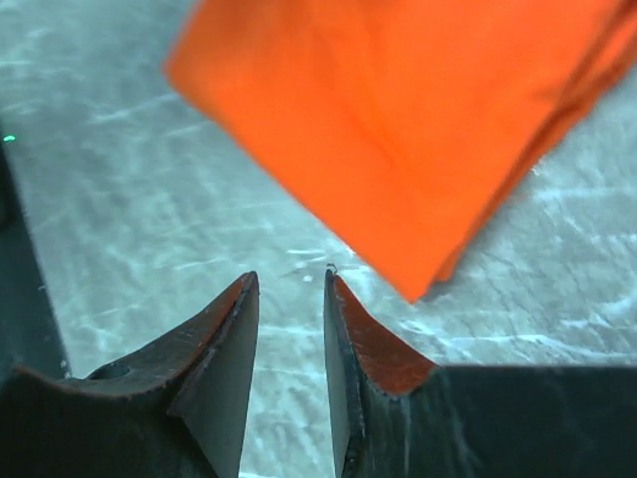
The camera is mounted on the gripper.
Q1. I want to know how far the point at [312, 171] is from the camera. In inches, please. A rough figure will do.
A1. 12

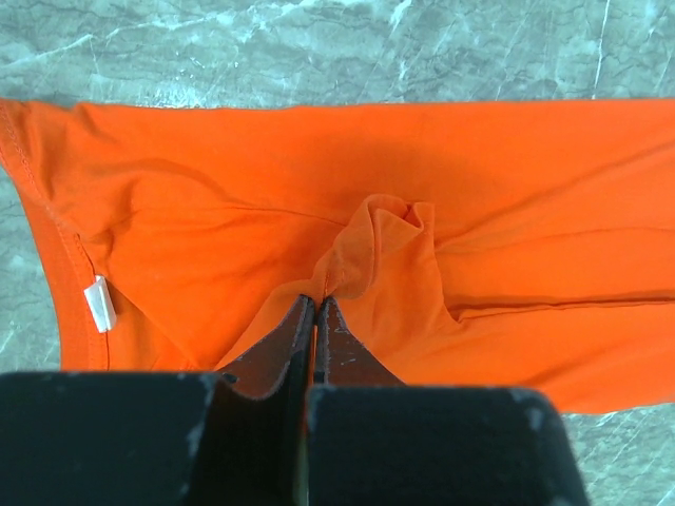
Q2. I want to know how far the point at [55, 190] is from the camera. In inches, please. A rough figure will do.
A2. 8

